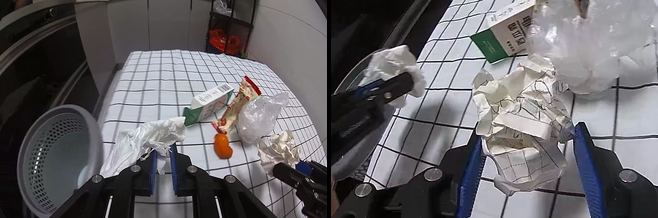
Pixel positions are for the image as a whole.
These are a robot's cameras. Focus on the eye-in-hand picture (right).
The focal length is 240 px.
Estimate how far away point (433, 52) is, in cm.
35.2
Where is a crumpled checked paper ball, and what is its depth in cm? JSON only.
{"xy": [524, 120], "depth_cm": 10.3}
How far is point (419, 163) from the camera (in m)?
0.231
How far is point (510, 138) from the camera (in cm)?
10.3
